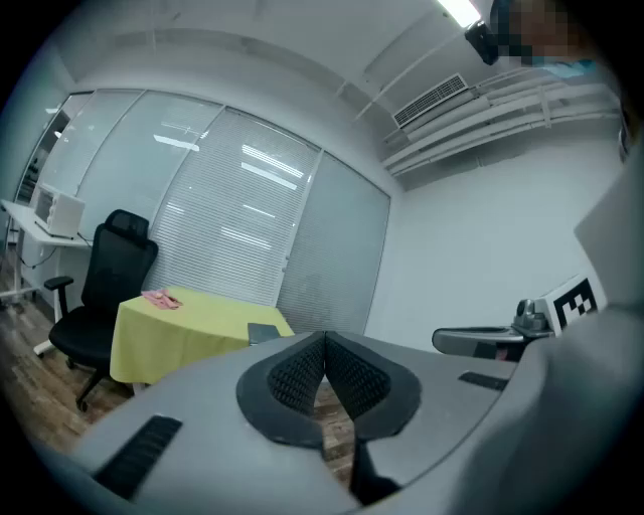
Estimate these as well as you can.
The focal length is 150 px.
Query: how far away is the surface at (302,176) from the camera in this shot
Result: Looks like 1.30m.
Query: Could you figure out which of the surface at (256,125) and the surface at (421,278) is farther away?
Result: The surface at (421,278) is more distant.
Query: How far away from the viewer does the surface at (364,184) sit?
Result: 1.67m.
Query: What depth does the camera see the surface at (285,225) at?
Result: I'd estimate 1.22m.
Query: Where along the depth axis is the surface at (418,249), counting from the camera?
Result: Roughly 1.61m from the viewpoint.
Query: What's the z-distance of the surface at (319,201) from the camera?
Result: The surface at (319,201) sits about 1.39m away.
